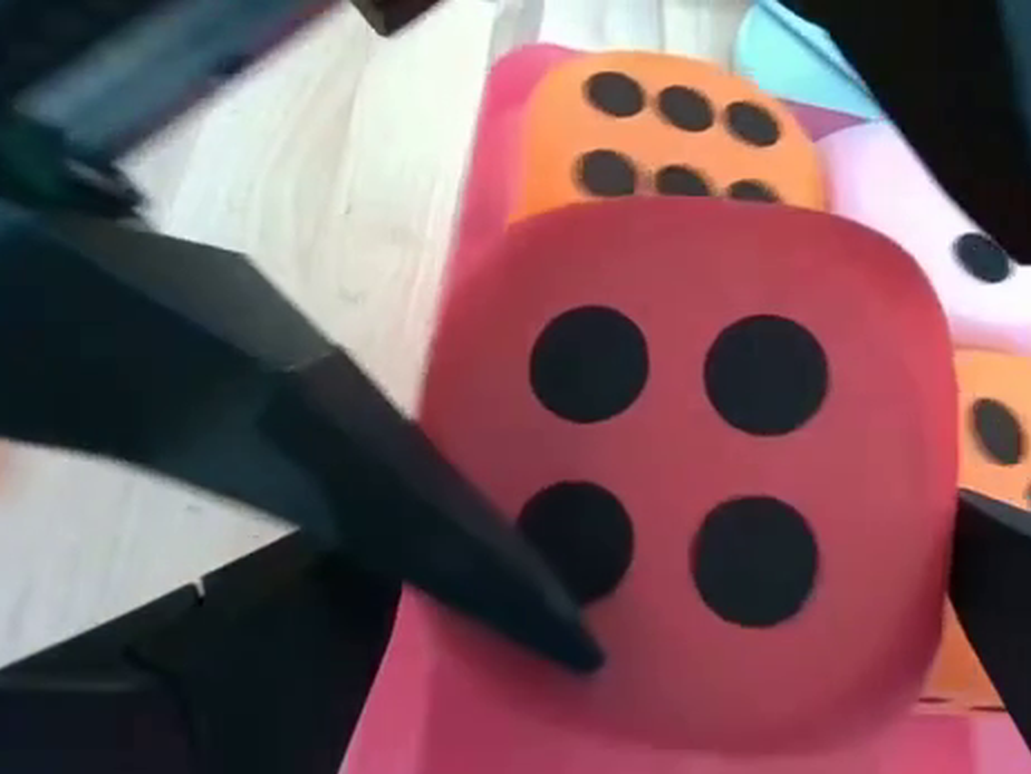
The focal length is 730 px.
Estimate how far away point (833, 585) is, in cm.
9.0
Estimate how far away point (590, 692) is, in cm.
9.0
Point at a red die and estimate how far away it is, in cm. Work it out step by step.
Location: (686, 444)
Edges: (689, 199), (689, 746)
Size in pixels = 746 - 199 = 547 px
True size ≈ 7.2 cm
Distance from the camera = focal length × true size / size in pixels = 730 × 7.2 / 547 = 9.6 cm
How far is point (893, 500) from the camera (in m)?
0.10
